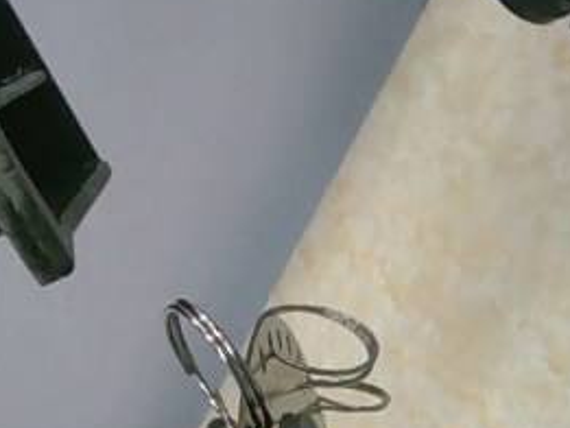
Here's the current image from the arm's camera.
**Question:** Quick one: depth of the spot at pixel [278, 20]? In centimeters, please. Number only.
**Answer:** 81.3

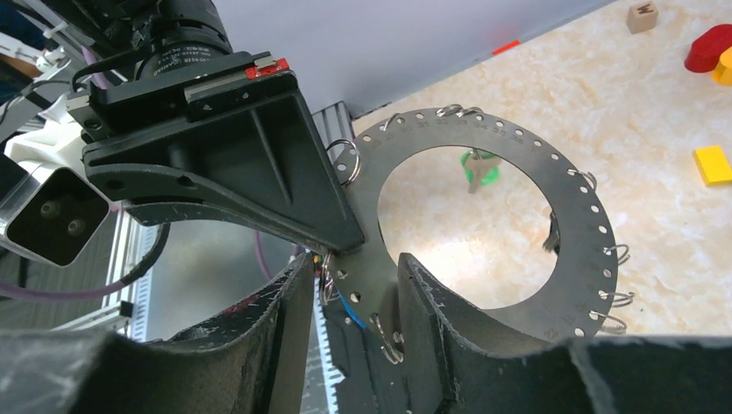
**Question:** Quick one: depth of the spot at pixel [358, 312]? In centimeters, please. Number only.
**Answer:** 14.8

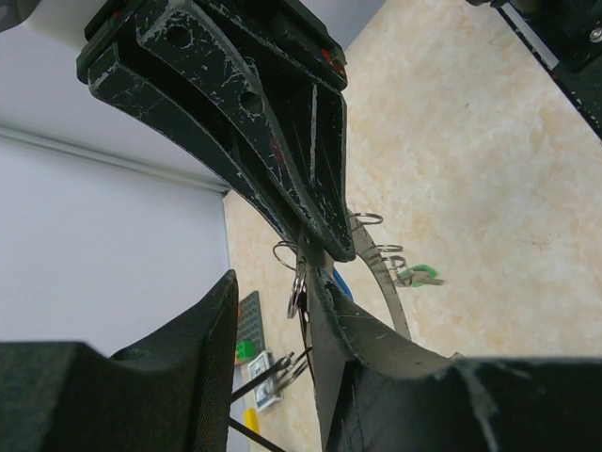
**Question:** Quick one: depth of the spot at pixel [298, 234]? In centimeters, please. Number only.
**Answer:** 17.4

